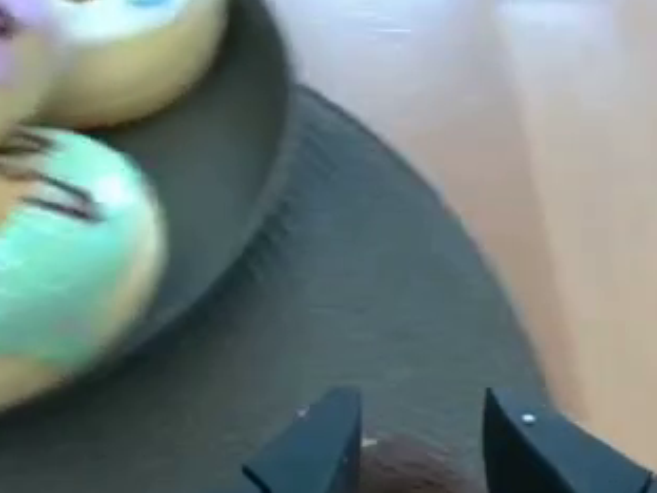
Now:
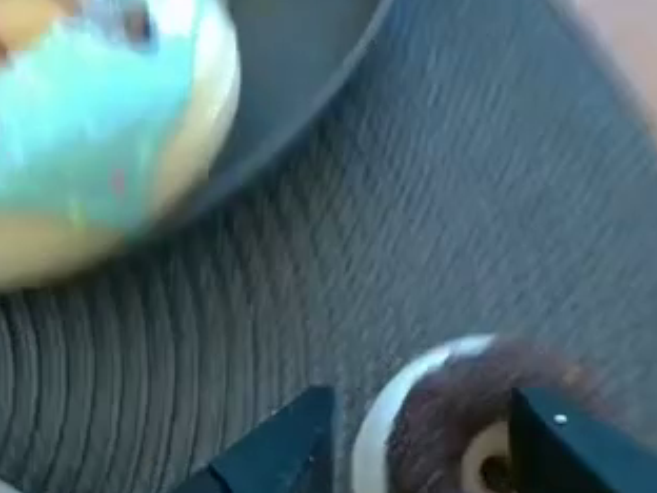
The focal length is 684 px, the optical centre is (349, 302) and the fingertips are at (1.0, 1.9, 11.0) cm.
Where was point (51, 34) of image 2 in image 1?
[8, 211]
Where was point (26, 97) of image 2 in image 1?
out of view
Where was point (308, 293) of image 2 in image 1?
[229, 412]
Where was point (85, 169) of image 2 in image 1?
[42, 317]
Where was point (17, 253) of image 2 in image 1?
out of view
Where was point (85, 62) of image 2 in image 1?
[40, 231]
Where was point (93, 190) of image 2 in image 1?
[48, 334]
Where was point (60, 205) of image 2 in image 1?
[21, 347]
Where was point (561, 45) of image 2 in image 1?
[418, 199]
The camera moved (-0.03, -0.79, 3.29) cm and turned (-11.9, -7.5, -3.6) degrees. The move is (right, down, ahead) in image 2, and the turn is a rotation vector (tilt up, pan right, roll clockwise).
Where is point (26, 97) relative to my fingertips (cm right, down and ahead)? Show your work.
In image 1: out of view, so can't triangulate
Estimated depth ≈ 11.3 cm
Right of the camera = (x - centre x) × depth / focal length = (26 - 349) × 11.3 / 684 = -5.3 cm
Down from the camera = (y - centre y) × depth / focal length = (97 - 302) × 11.3 / 684 = -3.4 cm
Offset = (right, down, depth) - fingertips = (-5.3, -3.4, 11.3) - (1.0, 1.9, 11.0) = (-6.3, -5.3, 0.3) cm
Between the fingers? no
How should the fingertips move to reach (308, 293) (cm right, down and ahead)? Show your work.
In image 1: (229, 412)
Lens distortion: small
Corrected for the turn = (229, 412) rotated by (11.9, 7.5, 3.6) degrees = (319, 264)
Disparity in y = 264 - 293 = -29 px
Pixels from centre = 264 - 302 = -38 px
Depth = (focal length × move down - pixels from centre × move ahead) / disparity = (684 × (-0.79) - (-38) × 3.29) / (-29) = (-540.36 - (-125.02)) / (-29) = -415.34 / (-29) = 14.3 cm
Right of the camera = (x - centre x) × depth / focal length = (308 - 349) × 14.3 / 684 = -0.9 cm
Down from the camera = (y - centre y) × depth / focal length = (293 - 302) × 14.3 / 684 = -0.2 cm
Offset = (right, down, depth) - fingertips = (-0.9, -0.2, 14.3) - (1.0, 1.9, 11.0) = (-1.9, -2.1, 3.3) cm
Between the fingers? no
